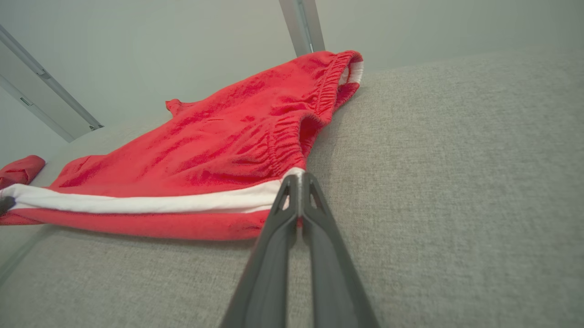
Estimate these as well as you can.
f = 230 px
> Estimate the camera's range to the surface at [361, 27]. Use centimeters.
48.3cm.
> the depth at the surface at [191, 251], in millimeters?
148mm.
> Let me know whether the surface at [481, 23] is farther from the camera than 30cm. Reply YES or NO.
YES.
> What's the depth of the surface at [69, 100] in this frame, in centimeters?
89.4cm.
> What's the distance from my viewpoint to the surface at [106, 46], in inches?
26.3in.
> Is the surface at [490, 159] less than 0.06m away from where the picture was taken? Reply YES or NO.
NO.
